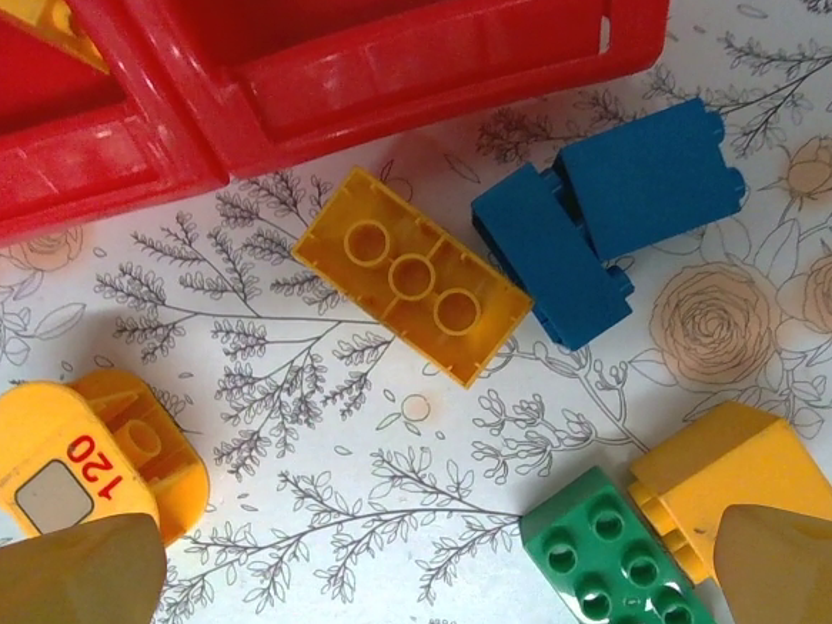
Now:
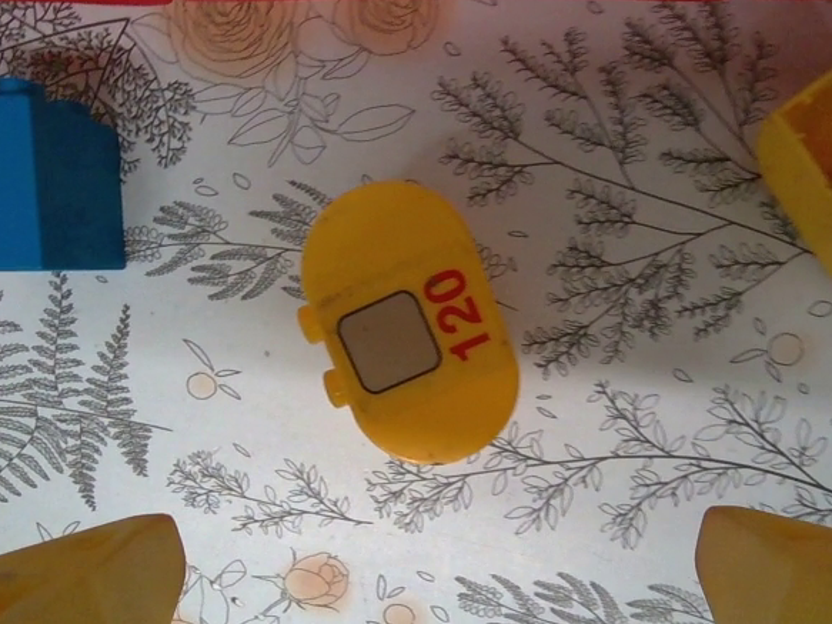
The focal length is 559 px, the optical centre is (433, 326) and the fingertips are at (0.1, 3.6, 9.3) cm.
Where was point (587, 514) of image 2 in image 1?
[306, 582]
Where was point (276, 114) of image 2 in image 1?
out of view
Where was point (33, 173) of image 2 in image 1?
out of view
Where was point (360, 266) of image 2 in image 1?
[19, 450]
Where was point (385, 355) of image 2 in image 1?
[53, 510]
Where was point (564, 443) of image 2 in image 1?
[270, 528]
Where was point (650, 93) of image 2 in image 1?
[249, 242]
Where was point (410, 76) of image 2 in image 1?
[75, 280]
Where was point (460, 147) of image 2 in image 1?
[125, 322]
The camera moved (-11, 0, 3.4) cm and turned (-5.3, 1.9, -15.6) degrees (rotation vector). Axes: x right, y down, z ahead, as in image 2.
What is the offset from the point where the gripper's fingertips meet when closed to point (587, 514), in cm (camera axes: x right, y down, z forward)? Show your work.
In image 1: (306, 582)
Lens distortion: small
With the camera's turn undone = (306, 582) rotated by (5.3, -1.9, 15.6) degrees = (235, 480)
Parallax in x = 235 - 587 = -352 px
Pixels from centre = 235 - 433 = -198 px
Depth = (focal length * move right - pixels from centre * move ahead) / parallax = (559 * (-11) - (-198) * 3.4) / (-352) = (-6149 - (-673.2)) / (-352) = -5475.8 / (-352) = 15.6 cm
Right of the camera = (x - centre x) * depth / focal length = (587 - 433) * 15.6 / 559 = 4.3 cm
Down from the camera = (y - centre y) * depth / focal length = (514 - 326) * 15.6 / 559 = 5.2 cm
Offset = (right, down, depth) - fingertips = (4.3, 5.2, 15.6) - (0.1, 3.6, 9.3) = (4.2, 1.6, 6.3) cm
Would the fingertips close on that exact spot? no
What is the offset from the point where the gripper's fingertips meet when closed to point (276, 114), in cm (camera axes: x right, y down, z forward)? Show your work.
In image 1: out of view, so can't triangulate
Depth by eye ≈ 14.9 cm
Right of the camera = (x - centre x) * depth / focal length = (276 - 433) * 14.9 / 559 = -4.2 cm
Down from the camera = (y - centre y) * depth / focal length = (114 - 326) * 14.9 / 559 = -5.7 cm
Offset = (right, down, depth) - fingertips = (-4.2, -5.7, 14.9) - (0.1, 3.6, 9.3) = (-4.3, -9.3, 5.6) cm
Would the fingertips close on that exact spot? no
